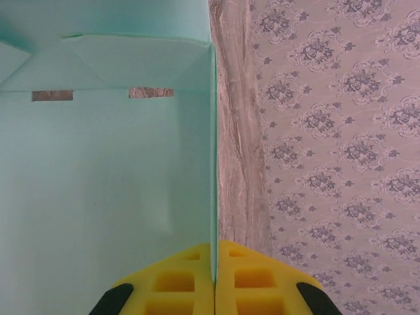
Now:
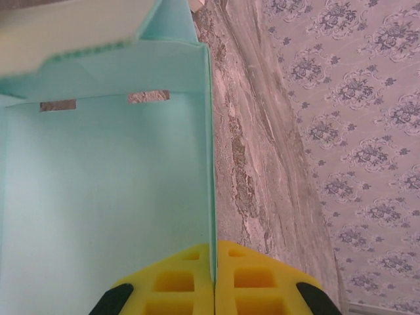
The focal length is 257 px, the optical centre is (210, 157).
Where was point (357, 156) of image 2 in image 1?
[309, 180]
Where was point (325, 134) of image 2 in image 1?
[285, 155]
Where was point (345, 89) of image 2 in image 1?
[311, 118]
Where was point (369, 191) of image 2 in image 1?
[314, 213]
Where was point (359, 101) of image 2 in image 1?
[321, 131]
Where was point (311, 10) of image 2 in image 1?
[295, 38]
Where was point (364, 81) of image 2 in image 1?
[328, 114]
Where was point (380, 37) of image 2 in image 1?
[349, 79]
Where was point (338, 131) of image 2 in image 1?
[298, 155]
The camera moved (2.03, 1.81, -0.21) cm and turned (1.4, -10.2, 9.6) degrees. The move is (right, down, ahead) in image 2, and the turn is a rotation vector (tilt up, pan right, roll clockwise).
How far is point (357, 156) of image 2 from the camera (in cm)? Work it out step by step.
Match in image 1: (309, 180)
Lens distortion: small
Corrected for the turn = (309, 180) rotated by (-1.4, 10.2, -9.6) degrees = (369, 166)
Shift in x = 369 - 357 = 12 px
Pixels from centre = 369 - 210 = 159 px
Depth = (focal length * move right - pixels from centre * move ahead) / shift = (257 * 2.03 - 159 * (-0.21)) / 12 = (521.71 - (-33.39)) / 12 = 555.1 / 12 = 46.3 cm
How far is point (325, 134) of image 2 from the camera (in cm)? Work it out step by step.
Match in image 1: (285, 155)
Lens distortion: small
Corrected for the turn = (285, 155) rotated by (-1.4, 10.2, -9.6) degrees = (337, 144)
Shift in x = 337 - 325 = 12 px
Pixels from centre = 337 - 210 = 127 px
Depth = (focal length * move right - pixels from centre * move ahead) / shift = (257 * 2.03 - 127 * (-0.21)) / 12 = (521.71 - (-26.67)) / 12 = 548.38 / 12 = 45.7 cm
